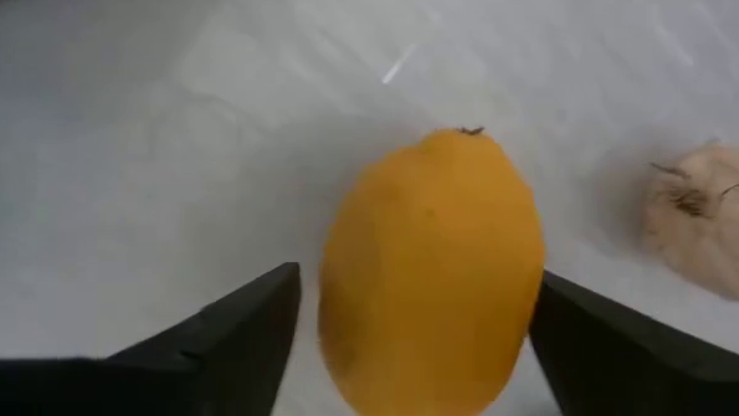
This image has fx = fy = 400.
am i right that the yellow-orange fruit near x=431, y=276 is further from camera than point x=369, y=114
no
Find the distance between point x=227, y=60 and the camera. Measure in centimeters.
Estimated at 11.9 centimeters.
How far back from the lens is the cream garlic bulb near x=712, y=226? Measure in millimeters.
102 millimeters from the camera.
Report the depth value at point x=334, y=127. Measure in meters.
Close to 0.123 meters.
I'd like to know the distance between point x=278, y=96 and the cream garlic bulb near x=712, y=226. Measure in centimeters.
They're about 12.4 centimeters apart.
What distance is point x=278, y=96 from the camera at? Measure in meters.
That's 0.121 meters.
